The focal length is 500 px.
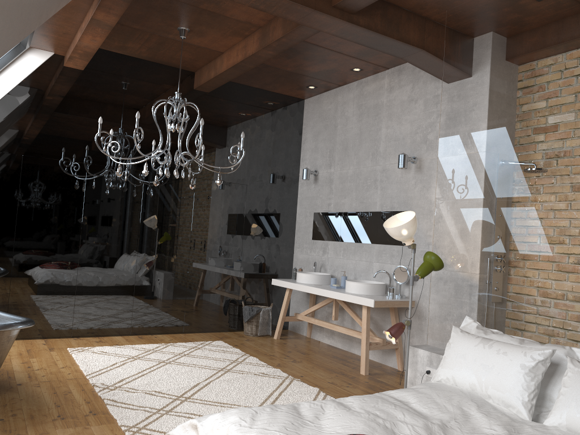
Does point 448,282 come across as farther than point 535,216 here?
Yes

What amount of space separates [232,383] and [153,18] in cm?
354

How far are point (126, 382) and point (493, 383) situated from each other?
2856mm

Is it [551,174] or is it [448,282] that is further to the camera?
[448,282]

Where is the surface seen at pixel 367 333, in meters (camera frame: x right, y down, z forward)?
(0.78, 1.18, 5.10)

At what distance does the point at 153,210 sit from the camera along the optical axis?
6.21 meters

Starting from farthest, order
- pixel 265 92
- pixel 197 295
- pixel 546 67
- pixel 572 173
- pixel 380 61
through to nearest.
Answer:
pixel 265 92
pixel 197 295
pixel 380 61
pixel 546 67
pixel 572 173

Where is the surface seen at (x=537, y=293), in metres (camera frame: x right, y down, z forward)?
(1.69, 0.52, 3.43)

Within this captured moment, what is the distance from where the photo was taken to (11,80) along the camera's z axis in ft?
17.6

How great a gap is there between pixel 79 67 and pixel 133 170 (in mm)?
1293

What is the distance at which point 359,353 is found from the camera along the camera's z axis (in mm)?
5889

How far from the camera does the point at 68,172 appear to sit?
5.69 meters

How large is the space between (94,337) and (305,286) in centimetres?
251

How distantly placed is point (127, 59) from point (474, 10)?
3.98 m

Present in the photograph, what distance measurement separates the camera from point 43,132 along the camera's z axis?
219 inches

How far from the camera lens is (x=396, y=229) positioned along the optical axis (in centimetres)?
378

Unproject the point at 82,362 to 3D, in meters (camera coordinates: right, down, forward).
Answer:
(-1.94, 1.36, 4.70)

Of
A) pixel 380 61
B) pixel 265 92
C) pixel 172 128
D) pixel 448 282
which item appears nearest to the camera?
pixel 448 282

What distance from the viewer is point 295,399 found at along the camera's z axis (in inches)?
160

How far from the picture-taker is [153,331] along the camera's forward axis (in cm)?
621

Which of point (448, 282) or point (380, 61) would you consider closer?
point (448, 282)

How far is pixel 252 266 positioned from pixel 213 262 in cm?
59

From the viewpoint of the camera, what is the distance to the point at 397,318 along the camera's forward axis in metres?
5.35
